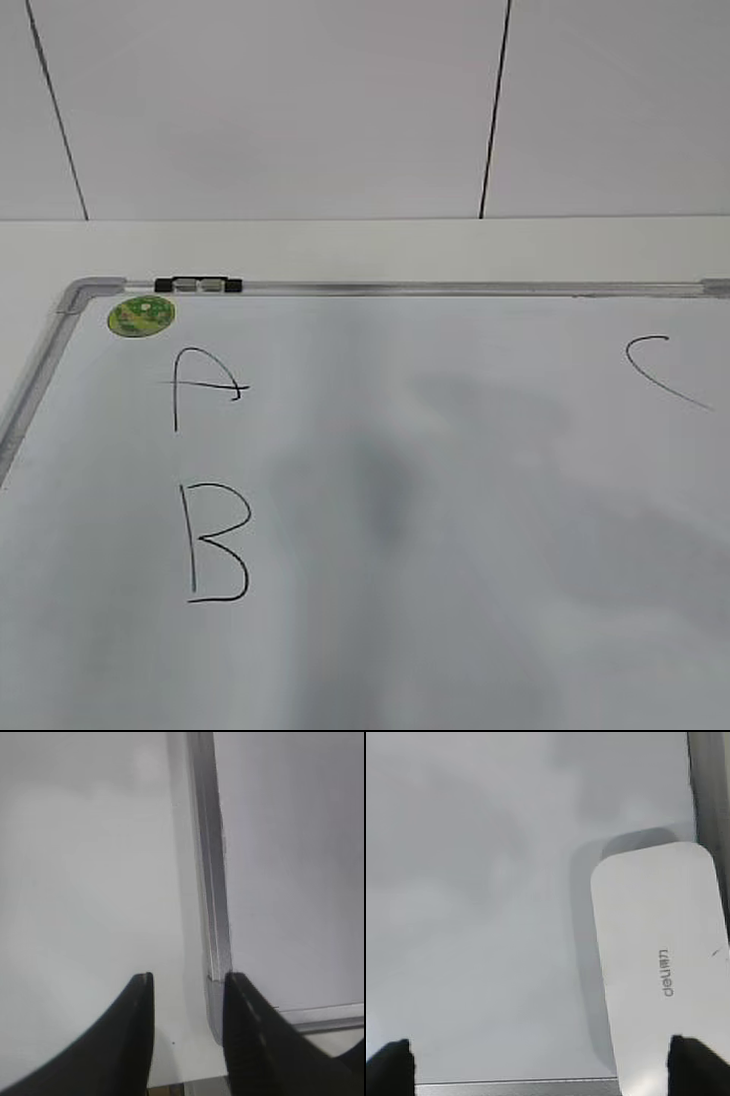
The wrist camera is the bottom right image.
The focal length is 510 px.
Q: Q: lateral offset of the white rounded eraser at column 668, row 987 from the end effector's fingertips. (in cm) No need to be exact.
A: Maybe 6 centimetres to the right.
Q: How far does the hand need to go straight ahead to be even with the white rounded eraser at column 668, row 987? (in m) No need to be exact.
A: That'd be 0.12 metres.
